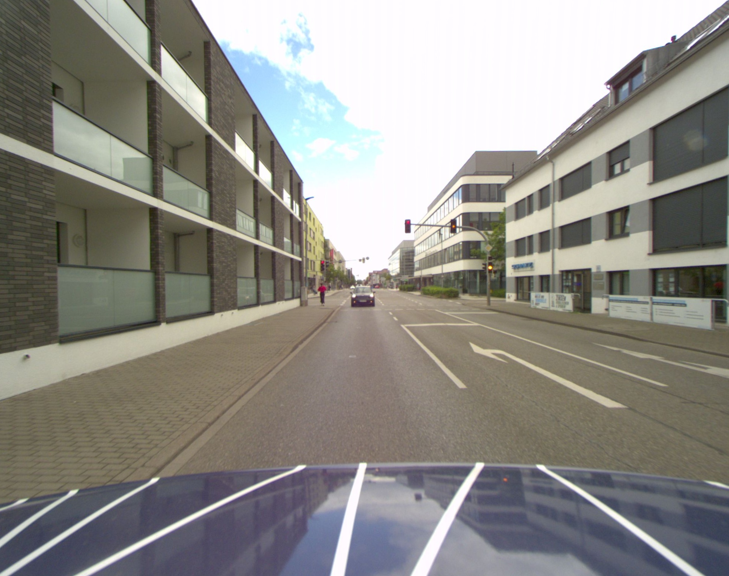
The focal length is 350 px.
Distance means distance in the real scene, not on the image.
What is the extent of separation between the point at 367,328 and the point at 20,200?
10573 mm

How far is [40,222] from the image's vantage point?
5.09m

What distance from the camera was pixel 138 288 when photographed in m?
7.65

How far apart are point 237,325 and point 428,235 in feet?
197

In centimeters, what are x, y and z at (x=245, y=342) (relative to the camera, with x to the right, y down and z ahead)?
(-349, 159, 1013)

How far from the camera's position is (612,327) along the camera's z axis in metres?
11.8

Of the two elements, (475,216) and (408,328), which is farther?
(475,216)

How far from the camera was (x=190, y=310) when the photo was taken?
9573mm

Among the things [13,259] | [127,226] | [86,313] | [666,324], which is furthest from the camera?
[666,324]

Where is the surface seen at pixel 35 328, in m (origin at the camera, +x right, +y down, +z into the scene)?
(-4.77, 0.59, 5.00)

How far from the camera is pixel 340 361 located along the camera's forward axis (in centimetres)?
792

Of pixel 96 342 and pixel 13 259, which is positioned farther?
pixel 96 342

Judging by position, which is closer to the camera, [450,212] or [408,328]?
[408,328]

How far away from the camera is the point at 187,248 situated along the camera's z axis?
38.3ft

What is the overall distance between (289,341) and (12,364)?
244 inches

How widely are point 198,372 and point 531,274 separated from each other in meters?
22.5

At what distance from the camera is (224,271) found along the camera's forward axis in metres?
11.6

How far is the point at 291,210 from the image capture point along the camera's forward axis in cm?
2209

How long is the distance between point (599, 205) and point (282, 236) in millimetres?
16190

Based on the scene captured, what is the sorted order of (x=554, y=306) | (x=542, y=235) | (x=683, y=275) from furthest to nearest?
(x=542, y=235) → (x=554, y=306) → (x=683, y=275)

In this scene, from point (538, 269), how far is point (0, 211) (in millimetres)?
24282

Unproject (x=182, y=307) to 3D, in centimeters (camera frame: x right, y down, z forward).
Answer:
(-480, 52, 910)

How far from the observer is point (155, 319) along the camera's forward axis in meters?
7.89
